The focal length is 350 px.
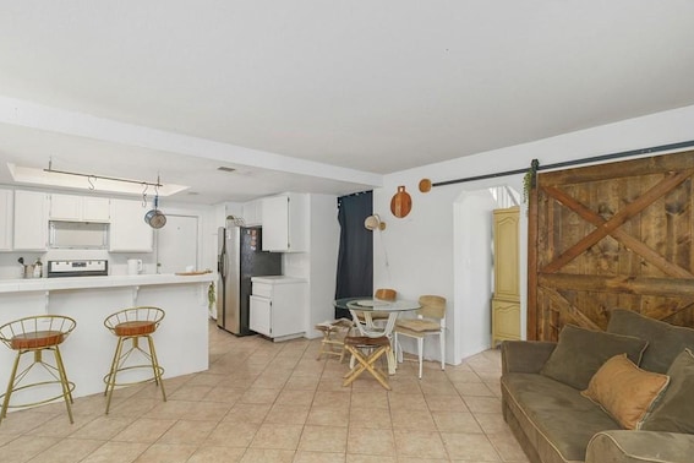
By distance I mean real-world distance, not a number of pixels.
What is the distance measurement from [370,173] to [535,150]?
2.05m

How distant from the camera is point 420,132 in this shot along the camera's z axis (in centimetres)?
335

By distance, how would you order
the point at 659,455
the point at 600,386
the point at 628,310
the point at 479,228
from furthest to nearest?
the point at 479,228, the point at 628,310, the point at 600,386, the point at 659,455

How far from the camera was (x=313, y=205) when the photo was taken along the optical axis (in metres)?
5.63

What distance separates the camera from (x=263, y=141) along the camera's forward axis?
3.51 m

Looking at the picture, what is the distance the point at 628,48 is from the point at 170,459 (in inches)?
145

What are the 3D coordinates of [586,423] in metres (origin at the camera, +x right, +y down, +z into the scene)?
(1.31, 1.05, 1.96)

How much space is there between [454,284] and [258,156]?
2.71 m

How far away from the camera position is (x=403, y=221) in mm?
4862

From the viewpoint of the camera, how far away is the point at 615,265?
3.08 meters

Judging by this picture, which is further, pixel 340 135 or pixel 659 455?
pixel 340 135

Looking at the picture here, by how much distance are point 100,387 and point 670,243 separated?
16.8 ft

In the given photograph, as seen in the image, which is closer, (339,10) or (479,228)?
(339,10)

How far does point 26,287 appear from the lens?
2822 mm

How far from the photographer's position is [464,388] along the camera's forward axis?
11.8 ft

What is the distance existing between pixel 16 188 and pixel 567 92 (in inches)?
257

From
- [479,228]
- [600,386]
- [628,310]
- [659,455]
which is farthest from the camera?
[479,228]

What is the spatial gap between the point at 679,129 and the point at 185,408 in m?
4.63

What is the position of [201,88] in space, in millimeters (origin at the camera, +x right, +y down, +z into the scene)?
(-990, -964, 2382)

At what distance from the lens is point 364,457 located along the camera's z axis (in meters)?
2.34

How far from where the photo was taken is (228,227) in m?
5.94

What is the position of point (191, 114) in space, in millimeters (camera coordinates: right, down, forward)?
(-1251, -935, 2812)
